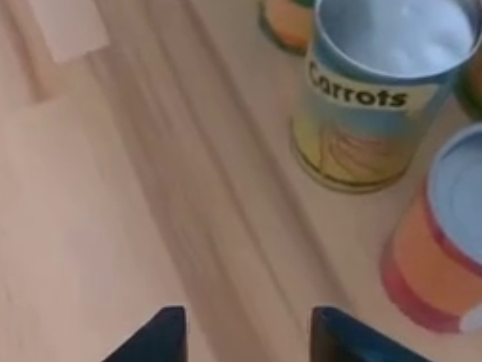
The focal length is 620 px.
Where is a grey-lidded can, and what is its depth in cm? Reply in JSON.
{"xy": [398, 16], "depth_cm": 25.2}
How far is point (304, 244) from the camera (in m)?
0.365
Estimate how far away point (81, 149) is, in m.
0.396
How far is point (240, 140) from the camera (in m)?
0.395
